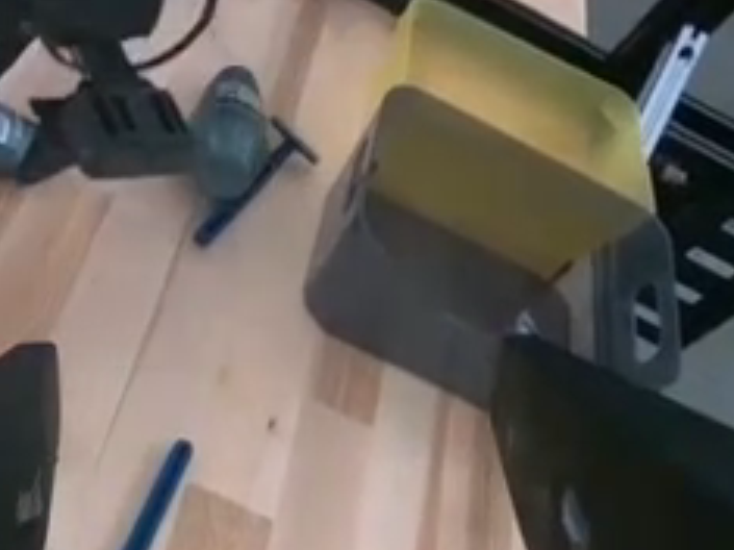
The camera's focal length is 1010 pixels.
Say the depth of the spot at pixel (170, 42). 65.3 centimeters.
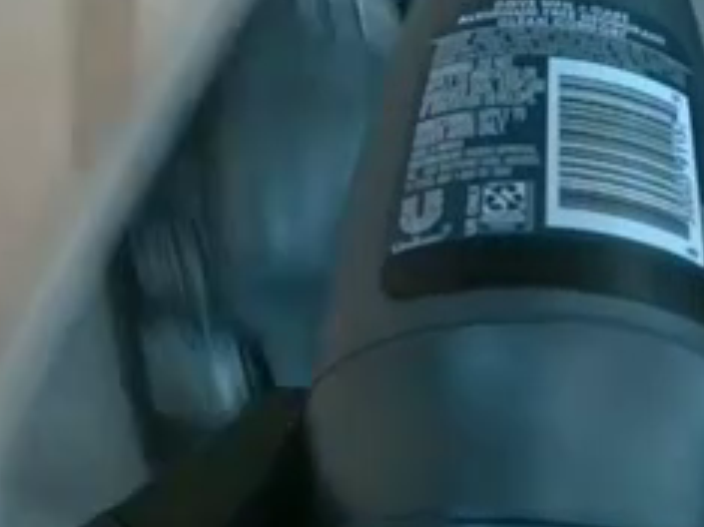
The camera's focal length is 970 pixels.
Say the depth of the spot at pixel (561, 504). 7.4 centimeters.
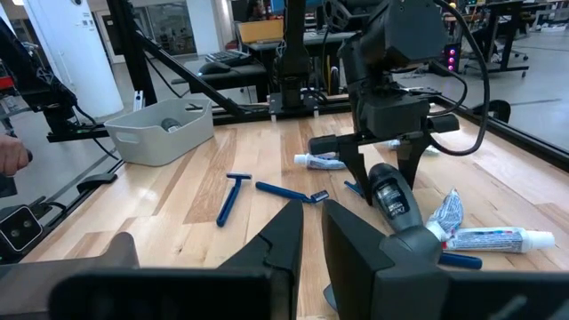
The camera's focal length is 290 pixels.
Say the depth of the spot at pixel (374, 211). 36.9 centimeters.
